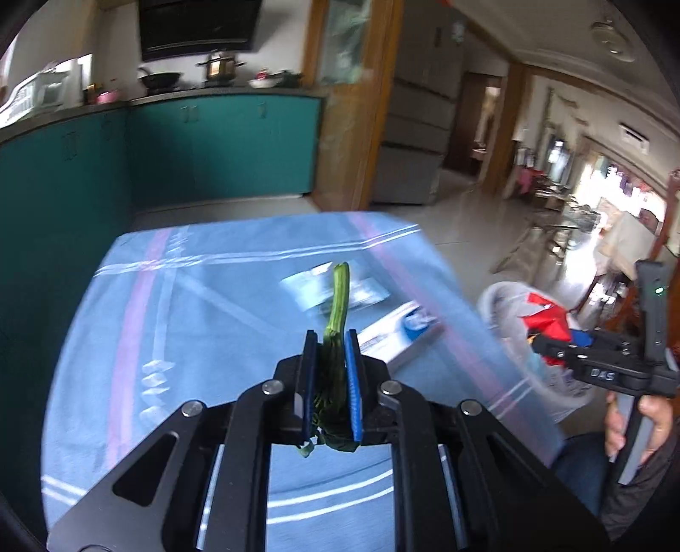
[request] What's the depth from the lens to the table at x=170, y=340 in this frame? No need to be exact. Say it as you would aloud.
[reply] twenty-two centimetres
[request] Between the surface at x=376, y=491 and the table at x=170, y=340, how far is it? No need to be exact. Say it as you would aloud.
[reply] twenty-three centimetres
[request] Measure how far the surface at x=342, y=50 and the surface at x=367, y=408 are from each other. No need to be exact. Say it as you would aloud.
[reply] one hundred eighty centimetres
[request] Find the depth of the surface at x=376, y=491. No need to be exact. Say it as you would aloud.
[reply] fourteen centimetres
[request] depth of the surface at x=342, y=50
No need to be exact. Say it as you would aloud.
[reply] one hundred seventeen centimetres
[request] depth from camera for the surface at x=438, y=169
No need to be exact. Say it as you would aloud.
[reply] one hundred ninety-seven centimetres
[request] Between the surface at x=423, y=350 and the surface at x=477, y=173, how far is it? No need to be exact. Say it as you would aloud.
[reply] five hundred twenty-six centimetres
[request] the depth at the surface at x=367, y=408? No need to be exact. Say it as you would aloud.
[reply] seven centimetres
